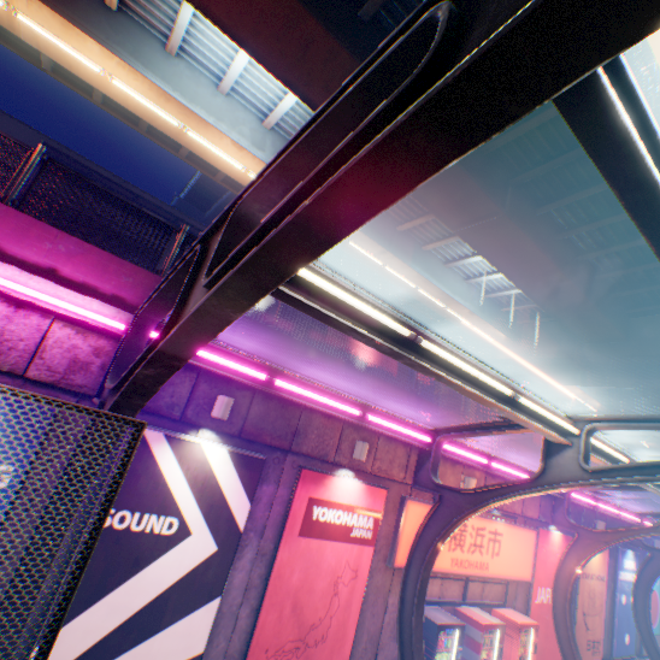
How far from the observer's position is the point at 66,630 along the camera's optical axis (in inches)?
229

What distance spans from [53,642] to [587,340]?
22748mm

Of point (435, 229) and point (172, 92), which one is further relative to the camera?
point (435, 229)

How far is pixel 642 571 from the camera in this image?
15.9 meters

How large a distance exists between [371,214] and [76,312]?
5.96 meters

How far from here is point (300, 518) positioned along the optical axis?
26.8 feet

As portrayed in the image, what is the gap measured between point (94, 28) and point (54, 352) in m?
10.5

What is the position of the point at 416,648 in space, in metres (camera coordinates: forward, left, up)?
(7.79, -1.75, -6.46)

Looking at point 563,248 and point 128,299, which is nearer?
point 128,299

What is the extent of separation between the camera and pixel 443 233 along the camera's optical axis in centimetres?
1709

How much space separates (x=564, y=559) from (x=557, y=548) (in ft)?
7.09

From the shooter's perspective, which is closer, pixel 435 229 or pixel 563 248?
pixel 563 248

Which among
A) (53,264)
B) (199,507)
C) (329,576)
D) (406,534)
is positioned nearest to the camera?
(53,264)

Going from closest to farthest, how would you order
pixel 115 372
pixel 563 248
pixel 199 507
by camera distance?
pixel 115 372 → pixel 199 507 → pixel 563 248

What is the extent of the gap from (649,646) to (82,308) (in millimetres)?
22580

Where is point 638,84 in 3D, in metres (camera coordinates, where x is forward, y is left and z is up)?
(11.05, -9.07, 7.19)

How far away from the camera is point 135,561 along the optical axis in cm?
640

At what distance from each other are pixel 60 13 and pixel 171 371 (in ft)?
41.5

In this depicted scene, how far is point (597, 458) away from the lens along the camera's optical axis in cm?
764

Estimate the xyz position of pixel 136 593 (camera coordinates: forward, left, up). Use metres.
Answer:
(6.38, 3.14, -4.28)

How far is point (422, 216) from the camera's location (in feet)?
53.5

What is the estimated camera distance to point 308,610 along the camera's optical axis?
26.6ft

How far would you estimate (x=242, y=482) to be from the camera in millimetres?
7525
